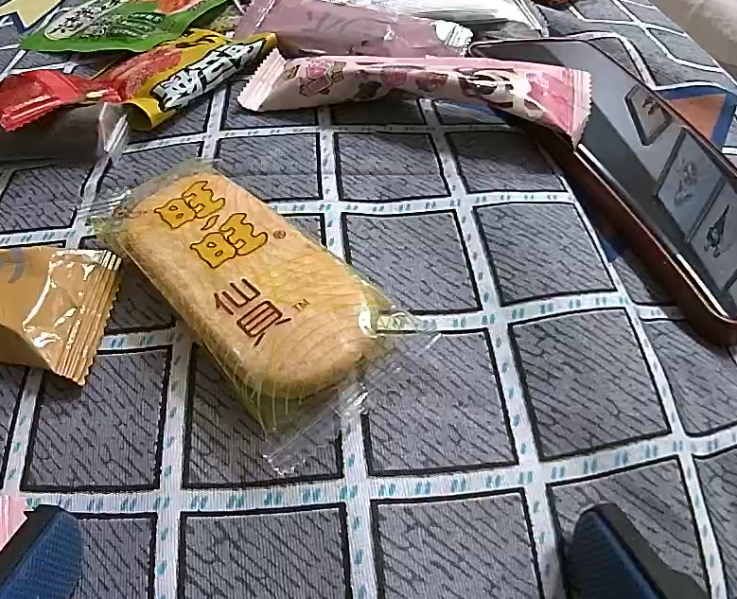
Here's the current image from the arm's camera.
Looking at this photo, is the yellow rice-cracker packet at pixel (243, 291) or the phone at pixel (679, 173) farther from where the picture was taken?
Answer: phone
Find the distance between the phone at pixel (679, 173) and the yellow rice-cracker packet at pixel (243, 291). (in mm) Digits only.
Answer: 155
I want the depth gap: how far behind the spot at (490, 303) is the spot at (663, 131), in mm? Digits only.
Answer: 49
The spot at (483, 534) is how far from the camera, in mm? Digits only.
Answer: 111
What's the distance from my viewpoint to the spot at (540, 501), in mm? Digits only.
Answer: 116
Distance between the spot at (218, 114) and the spot at (490, 303) please
(in mm) Digits only.
Answer: 126
Please report the distance between the lens and the spot at (555, 593). (in mm) Digits only.
Answer: 103
Estimate how far from the lens the spot at (218, 114) is. (in mm) Digits only.
Answer: 206
